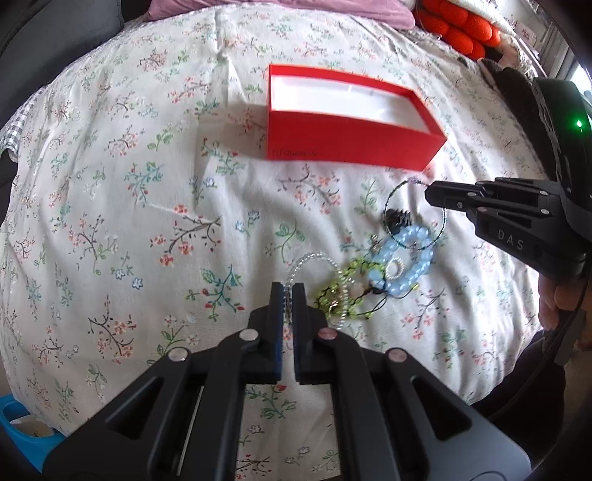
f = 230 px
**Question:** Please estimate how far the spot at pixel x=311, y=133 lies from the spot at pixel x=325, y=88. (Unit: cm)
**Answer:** 7.5 cm.

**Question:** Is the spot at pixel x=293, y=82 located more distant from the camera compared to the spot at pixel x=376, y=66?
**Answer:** No.

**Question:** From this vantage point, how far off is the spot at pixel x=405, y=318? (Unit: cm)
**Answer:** 15.8 cm.

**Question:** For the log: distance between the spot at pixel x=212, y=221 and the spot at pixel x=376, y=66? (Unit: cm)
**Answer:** 37.3 cm.

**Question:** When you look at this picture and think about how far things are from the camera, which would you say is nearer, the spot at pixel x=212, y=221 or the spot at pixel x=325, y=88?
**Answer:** The spot at pixel x=212, y=221.

